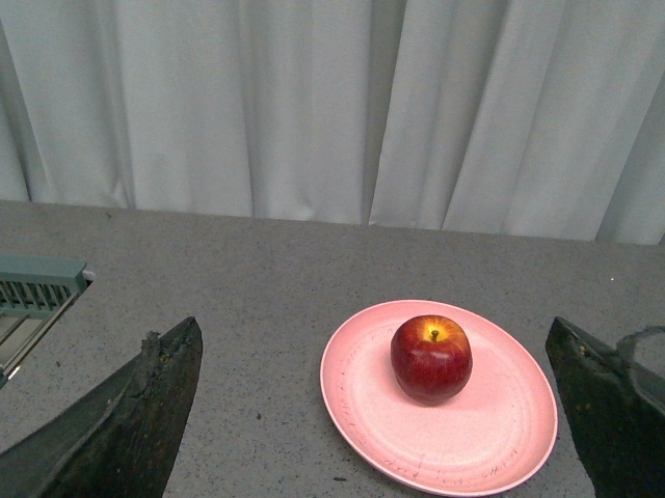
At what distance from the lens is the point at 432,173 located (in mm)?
665

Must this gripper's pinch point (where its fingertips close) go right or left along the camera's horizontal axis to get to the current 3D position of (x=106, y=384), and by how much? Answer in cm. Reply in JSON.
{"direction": "left", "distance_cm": 5.1}

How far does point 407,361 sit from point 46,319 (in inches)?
20.44

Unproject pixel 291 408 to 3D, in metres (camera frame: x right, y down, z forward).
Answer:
(-0.039, 0.149, 0.404)

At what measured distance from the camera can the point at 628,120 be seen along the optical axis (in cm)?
59.9

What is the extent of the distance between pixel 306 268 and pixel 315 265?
0.050 feet

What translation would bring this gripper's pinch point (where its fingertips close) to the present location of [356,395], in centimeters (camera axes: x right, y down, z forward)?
(1.5, 12.1, 30.8)

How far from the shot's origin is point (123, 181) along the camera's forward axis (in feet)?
2.360

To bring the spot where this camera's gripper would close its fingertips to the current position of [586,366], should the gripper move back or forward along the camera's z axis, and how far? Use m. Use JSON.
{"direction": "back", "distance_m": 0.018}

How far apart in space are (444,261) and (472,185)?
135 mm

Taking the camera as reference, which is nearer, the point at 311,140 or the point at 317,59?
the point at 317,59

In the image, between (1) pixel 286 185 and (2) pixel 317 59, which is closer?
(2) pixel 317 59

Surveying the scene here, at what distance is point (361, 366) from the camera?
1.447 ft

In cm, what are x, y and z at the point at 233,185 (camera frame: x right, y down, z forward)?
(-16.4, -11.7, 69.1)

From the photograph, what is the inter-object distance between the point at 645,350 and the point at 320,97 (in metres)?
0.542

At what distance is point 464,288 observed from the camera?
582mm

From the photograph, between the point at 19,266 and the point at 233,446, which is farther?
the point at 19,266

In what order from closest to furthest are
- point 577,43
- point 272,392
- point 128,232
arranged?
point 272,392 < point 577,43 < point 128,232

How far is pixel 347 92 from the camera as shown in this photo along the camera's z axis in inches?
23.35

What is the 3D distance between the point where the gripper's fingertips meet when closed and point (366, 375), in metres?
0.349

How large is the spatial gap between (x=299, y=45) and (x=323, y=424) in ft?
1.593

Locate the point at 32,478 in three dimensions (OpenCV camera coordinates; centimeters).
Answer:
(-4.1, 3.0, 5.6)

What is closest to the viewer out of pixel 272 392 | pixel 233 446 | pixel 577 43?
pixel 233 446

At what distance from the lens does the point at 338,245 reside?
659 millimetres

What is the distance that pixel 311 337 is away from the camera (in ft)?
1.595

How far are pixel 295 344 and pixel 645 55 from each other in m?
0.597

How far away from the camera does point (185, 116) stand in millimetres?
631
